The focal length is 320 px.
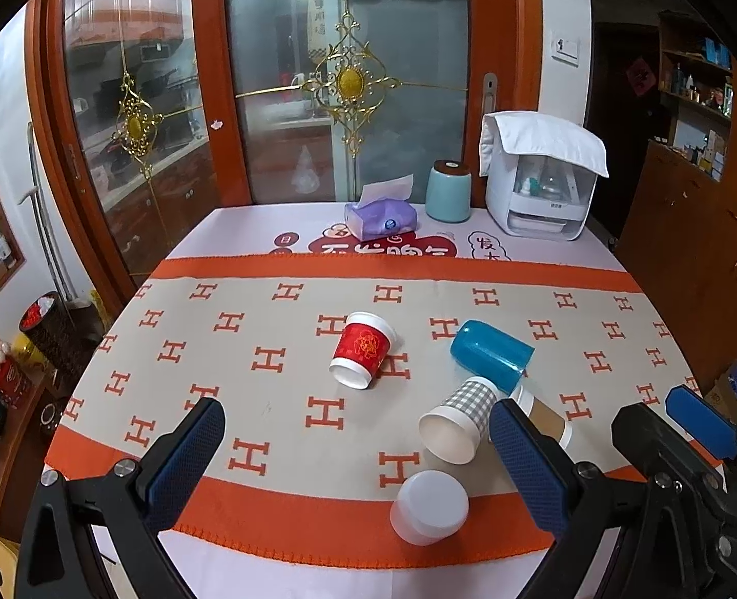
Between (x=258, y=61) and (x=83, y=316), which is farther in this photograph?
(x=83, y=316)

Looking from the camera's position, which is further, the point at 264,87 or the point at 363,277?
the point at 264,87

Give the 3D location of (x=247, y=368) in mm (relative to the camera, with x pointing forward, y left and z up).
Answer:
(409, 167, -95)

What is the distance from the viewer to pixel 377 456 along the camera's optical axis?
319 millimetres

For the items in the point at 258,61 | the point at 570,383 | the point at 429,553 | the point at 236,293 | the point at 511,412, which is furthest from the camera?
the point at 258,61

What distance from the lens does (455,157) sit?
774mm

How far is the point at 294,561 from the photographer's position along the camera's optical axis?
0.224m

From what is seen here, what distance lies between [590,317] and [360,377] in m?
0.446

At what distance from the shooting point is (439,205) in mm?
713

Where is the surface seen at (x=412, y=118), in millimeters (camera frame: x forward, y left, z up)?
(707, -118, 464)

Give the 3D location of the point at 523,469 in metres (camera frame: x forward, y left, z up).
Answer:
(0.077, -0.048, -0.051)

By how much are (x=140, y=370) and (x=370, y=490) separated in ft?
1.271

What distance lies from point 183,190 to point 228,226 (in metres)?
0.329

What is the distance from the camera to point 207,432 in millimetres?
89

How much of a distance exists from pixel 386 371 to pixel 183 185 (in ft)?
2.935

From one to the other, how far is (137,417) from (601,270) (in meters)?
0.955

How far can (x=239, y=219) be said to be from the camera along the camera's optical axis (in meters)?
0.761

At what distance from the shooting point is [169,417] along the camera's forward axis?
1.109 feet

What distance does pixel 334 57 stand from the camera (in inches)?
23.33

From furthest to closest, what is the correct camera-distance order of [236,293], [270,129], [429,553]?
[270,129], [236,293], [429,553]

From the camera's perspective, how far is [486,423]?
29.6cm

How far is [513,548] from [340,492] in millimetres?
201

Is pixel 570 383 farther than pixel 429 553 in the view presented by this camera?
Yes
